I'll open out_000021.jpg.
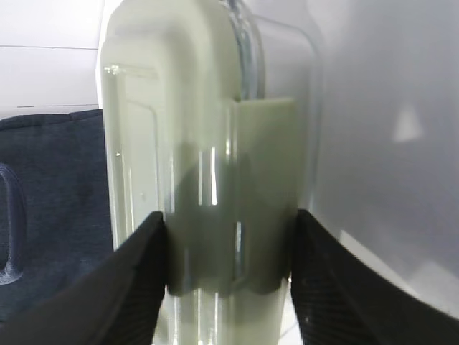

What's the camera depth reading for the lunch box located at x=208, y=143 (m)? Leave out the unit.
0.091
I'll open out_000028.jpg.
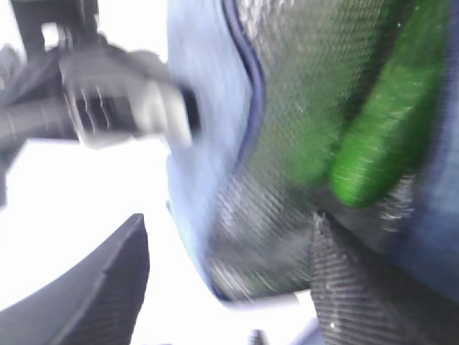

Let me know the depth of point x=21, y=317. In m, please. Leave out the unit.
0.066
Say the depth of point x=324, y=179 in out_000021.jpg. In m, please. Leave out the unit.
0.148
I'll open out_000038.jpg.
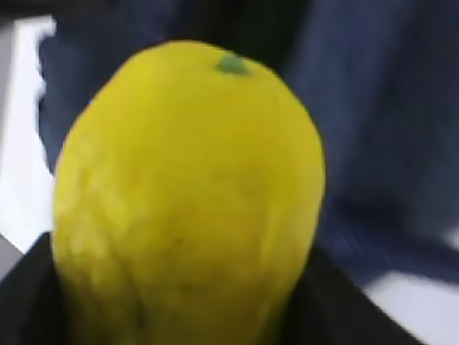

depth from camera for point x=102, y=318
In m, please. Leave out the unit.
0.092
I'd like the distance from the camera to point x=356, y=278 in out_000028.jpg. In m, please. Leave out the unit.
0.083
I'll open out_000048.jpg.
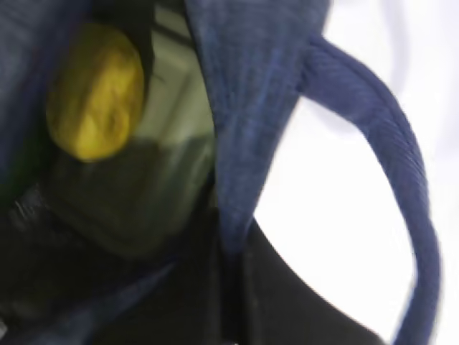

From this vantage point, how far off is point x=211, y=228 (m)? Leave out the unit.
0.101
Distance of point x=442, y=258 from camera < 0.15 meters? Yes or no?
no
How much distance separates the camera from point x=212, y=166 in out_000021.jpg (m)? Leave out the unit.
0.091
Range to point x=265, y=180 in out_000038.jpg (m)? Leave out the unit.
0.084
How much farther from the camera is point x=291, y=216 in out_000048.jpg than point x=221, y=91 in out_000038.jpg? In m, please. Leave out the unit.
0.180
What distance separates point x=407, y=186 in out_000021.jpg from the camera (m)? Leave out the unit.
0.112
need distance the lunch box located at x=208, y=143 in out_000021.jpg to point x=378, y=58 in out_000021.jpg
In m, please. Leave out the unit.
0.067
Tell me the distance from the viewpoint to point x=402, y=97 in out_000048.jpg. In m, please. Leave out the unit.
0.245
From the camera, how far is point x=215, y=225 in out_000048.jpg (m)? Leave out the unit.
0.103
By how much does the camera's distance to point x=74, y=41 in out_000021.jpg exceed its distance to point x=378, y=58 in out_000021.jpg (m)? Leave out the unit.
0.673
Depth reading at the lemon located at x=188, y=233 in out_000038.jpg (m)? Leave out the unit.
0.082
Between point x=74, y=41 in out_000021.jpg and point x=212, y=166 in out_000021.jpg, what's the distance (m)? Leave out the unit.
0.822
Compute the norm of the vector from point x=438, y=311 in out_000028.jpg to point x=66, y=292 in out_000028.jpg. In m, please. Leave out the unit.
0.071
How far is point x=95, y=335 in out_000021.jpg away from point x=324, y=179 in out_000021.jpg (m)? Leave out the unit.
0.111
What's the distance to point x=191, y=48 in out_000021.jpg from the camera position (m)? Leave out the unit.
0.091
